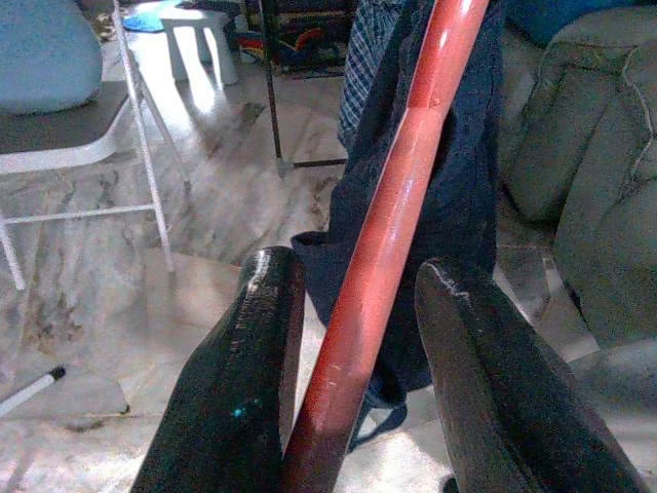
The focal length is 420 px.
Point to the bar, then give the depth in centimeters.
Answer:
(386, 245), 8.8 centimeters

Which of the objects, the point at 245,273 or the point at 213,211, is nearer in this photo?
the point at 245,273

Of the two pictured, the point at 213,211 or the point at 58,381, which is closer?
the point at 58,381

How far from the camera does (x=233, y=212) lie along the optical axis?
1.313 m

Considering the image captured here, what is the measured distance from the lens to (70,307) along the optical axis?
3.529ft

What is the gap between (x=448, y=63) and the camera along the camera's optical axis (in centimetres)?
10.3

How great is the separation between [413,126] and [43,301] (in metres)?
1.271

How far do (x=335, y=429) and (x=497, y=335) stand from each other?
3.6 centimetres

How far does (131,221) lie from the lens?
4.232 ft

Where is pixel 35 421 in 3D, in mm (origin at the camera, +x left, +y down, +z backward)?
(632, 374, -886)

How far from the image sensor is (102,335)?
1.019 metres

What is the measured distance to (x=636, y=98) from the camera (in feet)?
2.508

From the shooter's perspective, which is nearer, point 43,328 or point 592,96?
point 592,96

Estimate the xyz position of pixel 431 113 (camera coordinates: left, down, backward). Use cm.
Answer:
(-2.5, -3.3, -10.1)

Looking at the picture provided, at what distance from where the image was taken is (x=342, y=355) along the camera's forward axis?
0.082 meters

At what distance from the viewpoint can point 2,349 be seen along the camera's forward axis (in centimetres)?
100.2

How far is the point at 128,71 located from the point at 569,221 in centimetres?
114.0

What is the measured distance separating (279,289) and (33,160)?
101.2cm
